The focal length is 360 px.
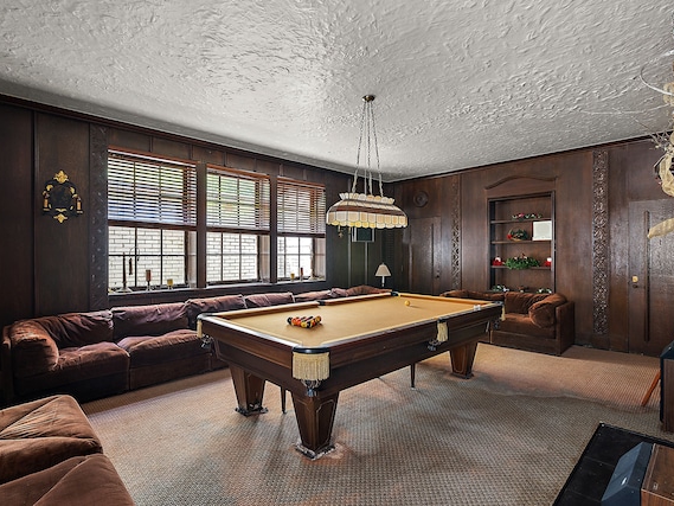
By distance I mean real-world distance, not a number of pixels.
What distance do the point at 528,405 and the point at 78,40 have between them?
476 centimetres

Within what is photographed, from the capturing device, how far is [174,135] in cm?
471

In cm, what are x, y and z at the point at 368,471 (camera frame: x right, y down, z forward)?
(20, 141, 236)

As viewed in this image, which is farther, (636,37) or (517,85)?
(517,85)

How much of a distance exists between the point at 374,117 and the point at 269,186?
2.31 m

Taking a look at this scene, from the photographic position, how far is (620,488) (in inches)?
59.7

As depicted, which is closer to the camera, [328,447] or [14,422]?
[14,422]

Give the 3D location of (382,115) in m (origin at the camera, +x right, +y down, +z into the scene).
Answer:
(0.50, -1.56, 4.15)

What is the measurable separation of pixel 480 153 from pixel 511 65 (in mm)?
2873

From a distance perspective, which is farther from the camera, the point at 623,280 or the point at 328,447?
the point at 623,280

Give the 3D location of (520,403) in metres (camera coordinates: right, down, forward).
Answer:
(1.71, 1.40, 3.45)

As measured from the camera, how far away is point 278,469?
2.35 metres

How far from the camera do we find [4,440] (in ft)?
5.93

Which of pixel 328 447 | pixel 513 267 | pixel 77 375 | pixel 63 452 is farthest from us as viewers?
pixel 513 267

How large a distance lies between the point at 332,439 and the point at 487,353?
127 inches

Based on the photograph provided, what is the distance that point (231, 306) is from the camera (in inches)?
188

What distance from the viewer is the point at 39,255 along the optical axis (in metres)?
3.79

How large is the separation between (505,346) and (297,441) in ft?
13.2

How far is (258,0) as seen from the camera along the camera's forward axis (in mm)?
2219

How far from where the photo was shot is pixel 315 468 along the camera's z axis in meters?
2.38

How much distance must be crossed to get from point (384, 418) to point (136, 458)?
1892 mm

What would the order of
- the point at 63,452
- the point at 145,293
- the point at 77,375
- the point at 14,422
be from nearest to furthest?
1. the point at 63,452
2. the point at 14,422
3. the point at 77,375
4. the point at 145,293

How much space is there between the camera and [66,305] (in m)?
3.98
